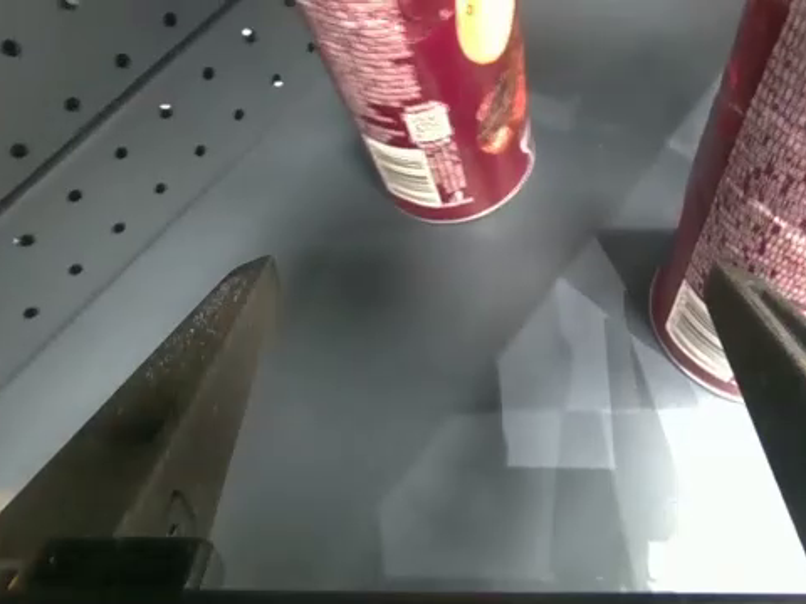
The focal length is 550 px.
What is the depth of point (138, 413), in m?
0.081
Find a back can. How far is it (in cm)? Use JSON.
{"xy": [434, 101], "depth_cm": 16.6}
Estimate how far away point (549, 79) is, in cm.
25.7
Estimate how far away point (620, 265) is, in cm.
20.4
